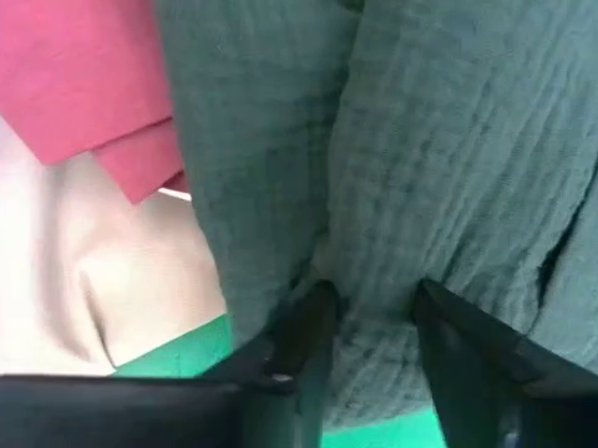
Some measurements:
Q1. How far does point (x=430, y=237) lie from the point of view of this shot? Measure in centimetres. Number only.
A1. 9.6

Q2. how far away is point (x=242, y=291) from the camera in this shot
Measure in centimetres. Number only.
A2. 11.2

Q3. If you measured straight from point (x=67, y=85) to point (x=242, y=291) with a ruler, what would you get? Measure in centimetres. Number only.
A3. 7.0

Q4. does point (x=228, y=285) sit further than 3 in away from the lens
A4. yes

